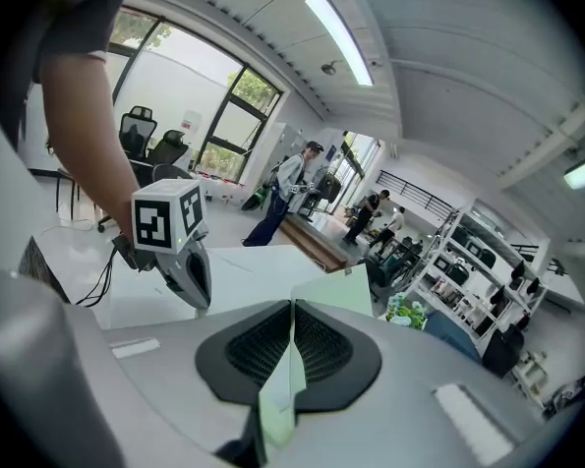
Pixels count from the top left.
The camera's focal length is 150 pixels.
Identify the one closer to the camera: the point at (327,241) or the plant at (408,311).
the plant at (408,311)
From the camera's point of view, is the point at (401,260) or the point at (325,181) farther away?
the point at (325,181)
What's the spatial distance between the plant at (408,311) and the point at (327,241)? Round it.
2.8 m
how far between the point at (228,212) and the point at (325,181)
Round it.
3.0 m
